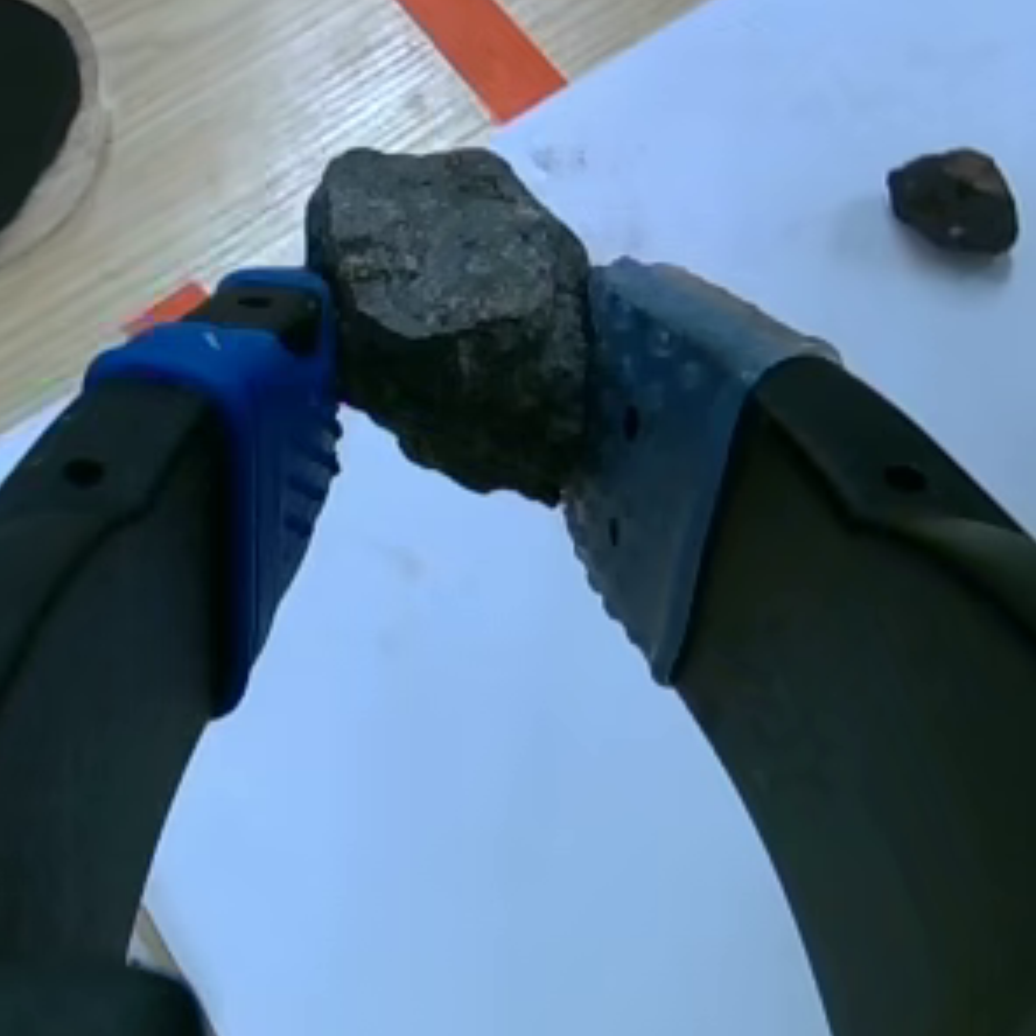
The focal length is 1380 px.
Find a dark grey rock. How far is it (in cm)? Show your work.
Location: (467, 337)
Edges: (341, 327), (589, 327)
Apparent span = 589 - 341 = 248 px
Physical span ≈ 2.4 cm
Distance from the camera = focal length * physical span / apparent span = 1380 * 2.4 / 248 = 13.4 cm
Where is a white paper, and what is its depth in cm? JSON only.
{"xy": [467, 897], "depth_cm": 25.5}
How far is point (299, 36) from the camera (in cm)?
33.9
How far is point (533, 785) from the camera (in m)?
0.263
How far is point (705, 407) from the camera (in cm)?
11.3
